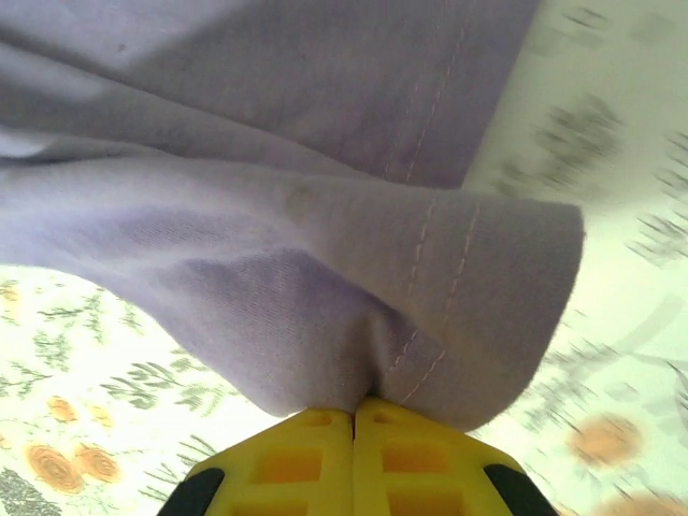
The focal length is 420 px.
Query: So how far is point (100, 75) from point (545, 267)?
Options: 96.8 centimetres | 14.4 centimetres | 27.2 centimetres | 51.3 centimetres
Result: 14.4 centimetres
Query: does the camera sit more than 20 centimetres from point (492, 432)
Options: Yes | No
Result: No
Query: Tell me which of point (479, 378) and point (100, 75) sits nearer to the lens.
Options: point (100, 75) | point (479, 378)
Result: point (479, 378)
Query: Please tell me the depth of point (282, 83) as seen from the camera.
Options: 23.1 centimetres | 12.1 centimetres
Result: 12.1 centimetres
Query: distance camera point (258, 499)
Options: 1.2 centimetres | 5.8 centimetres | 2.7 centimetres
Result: 5.8 centimetres
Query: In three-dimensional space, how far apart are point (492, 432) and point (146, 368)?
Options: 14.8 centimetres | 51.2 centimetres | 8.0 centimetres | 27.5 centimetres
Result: 14.8 centimetres
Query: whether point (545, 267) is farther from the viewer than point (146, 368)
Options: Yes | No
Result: No
